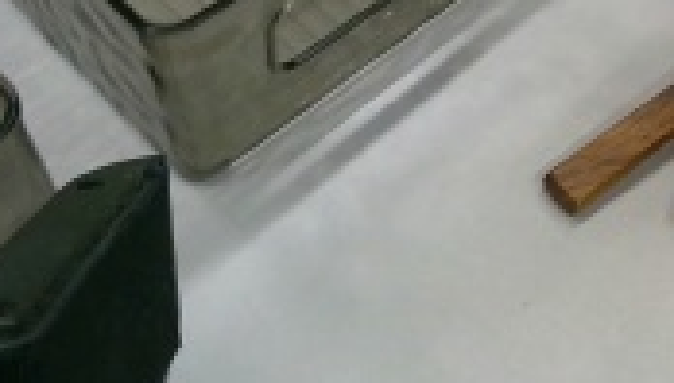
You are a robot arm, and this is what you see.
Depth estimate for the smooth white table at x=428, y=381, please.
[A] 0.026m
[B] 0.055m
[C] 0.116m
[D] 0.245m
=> [D] 0.245m
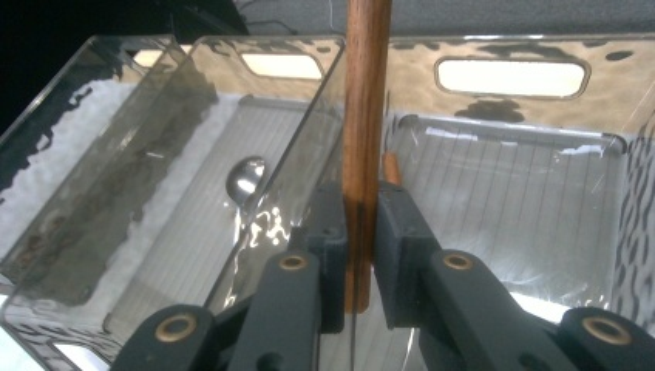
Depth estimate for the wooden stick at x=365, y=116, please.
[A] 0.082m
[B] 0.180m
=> [A] 0.082m
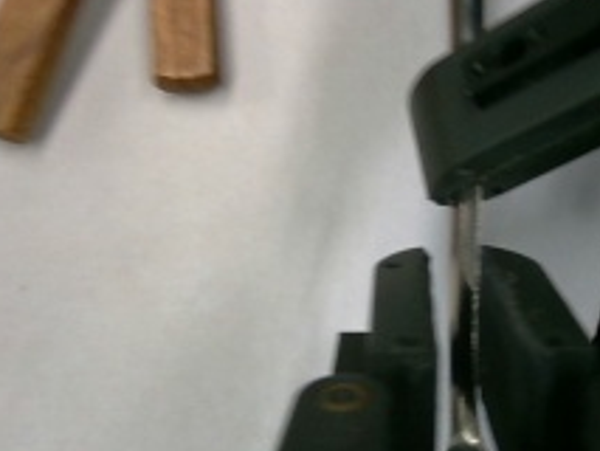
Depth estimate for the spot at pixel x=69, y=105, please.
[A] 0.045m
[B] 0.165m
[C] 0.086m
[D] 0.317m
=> [B] 0.165m
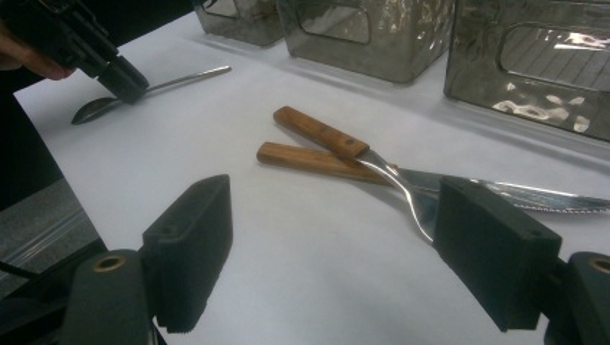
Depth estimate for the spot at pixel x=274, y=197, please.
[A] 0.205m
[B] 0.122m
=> [A] 0.205m
